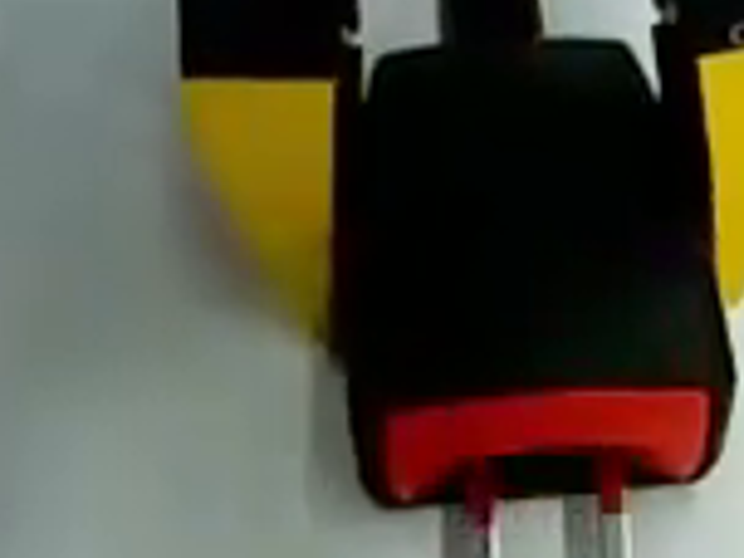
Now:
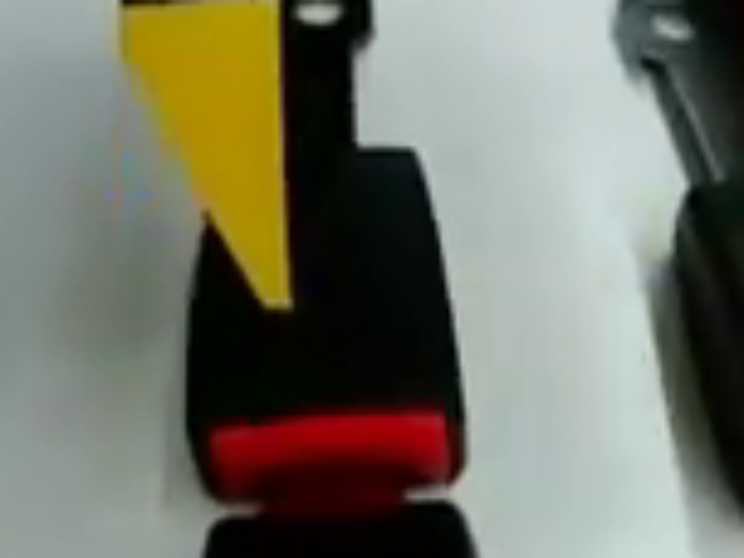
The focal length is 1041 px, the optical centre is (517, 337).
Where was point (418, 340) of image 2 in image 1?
[667, 230]
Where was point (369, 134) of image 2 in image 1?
[558, 24]
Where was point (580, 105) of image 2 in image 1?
out of view
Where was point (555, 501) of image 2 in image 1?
out of view
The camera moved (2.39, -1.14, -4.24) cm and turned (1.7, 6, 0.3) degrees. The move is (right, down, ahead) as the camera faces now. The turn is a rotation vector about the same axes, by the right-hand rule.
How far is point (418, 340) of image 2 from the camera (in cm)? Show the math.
Match in image 1: (667, 230)
Lens distortion: small
With the camera's turn undone = (667, 230) rotated by (-1.7, -6, -0.3) degrees = (556, 262)
Shift in x = 556 − 418 = 138 px
Pixels from centre = 556 − 517 = 39 px
Depth = (focal length × move right − pixels from centre × move ahead) / shift = (1041 × 2.39 − 39 × (-4.24)) / 138 = (2487.99 − (-165.36)) / 138 = 2653.35 / 138 = 19.2 cm
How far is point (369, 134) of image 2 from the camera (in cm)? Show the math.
Match in image 1: (558, 24)
Lens distortion: too large to triangulate
Depth ≈ 25.5 cm
